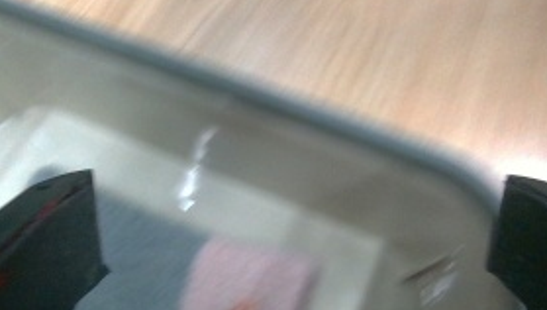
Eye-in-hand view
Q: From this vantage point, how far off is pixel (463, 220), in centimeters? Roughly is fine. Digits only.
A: 16
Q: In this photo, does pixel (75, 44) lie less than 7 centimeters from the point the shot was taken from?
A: No.
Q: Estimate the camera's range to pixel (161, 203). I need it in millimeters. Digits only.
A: 220
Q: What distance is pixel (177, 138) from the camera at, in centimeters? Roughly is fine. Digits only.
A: 21
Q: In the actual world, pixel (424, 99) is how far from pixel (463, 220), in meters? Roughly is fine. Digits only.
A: 0.10
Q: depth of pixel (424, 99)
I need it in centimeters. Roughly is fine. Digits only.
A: 24
